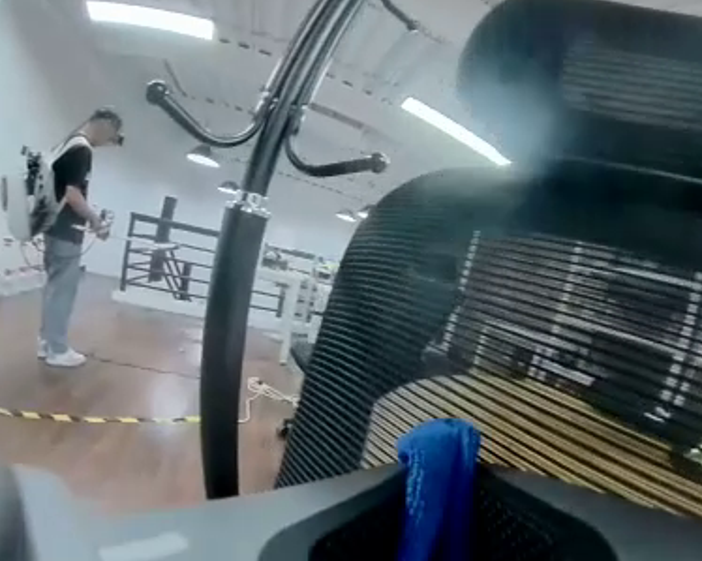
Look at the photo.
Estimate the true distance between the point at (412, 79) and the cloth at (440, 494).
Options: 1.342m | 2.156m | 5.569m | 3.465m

3.465m

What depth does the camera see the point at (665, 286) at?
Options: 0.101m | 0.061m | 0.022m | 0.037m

0.061m

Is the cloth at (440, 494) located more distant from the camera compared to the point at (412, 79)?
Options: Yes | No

No

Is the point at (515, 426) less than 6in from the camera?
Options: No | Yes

Yes

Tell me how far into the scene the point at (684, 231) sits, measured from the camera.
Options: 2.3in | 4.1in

2.3in

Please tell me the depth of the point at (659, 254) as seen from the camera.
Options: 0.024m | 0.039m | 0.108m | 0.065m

0.065m

